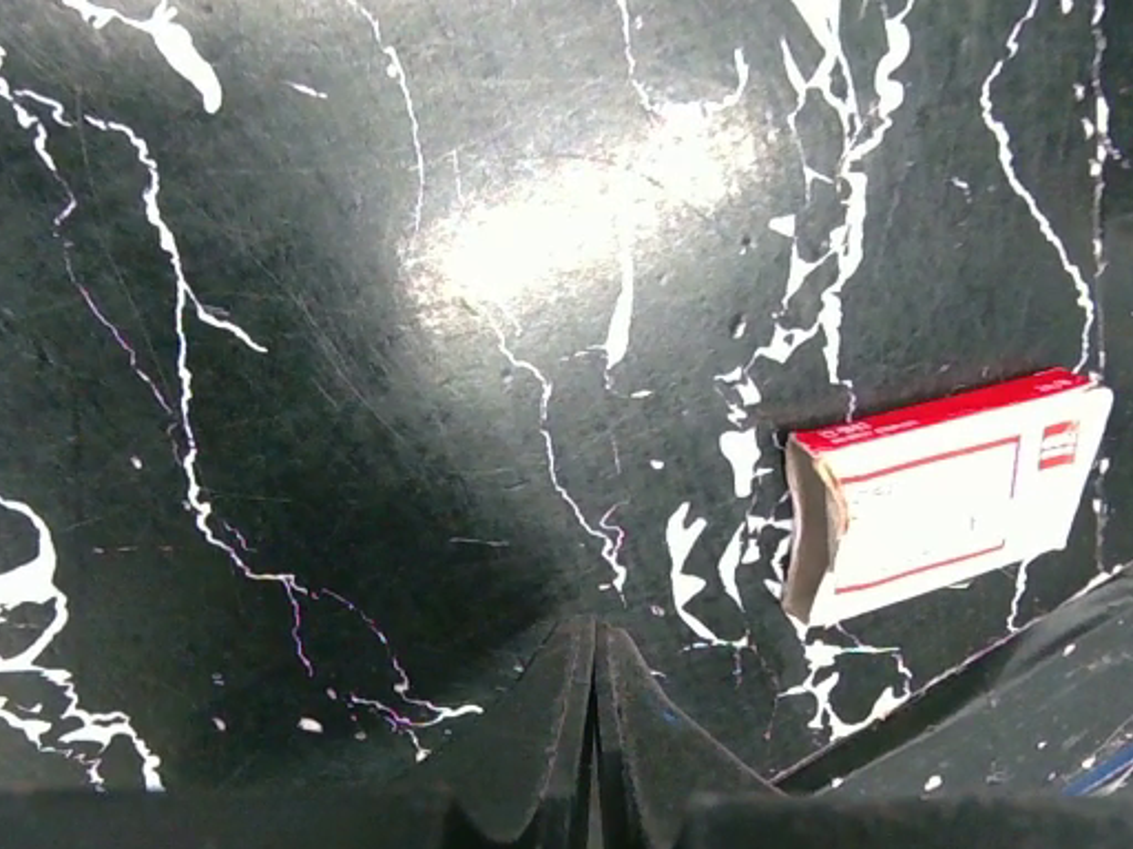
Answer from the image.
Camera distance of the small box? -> about 16.9 cm
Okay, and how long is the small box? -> about 6.7 cm
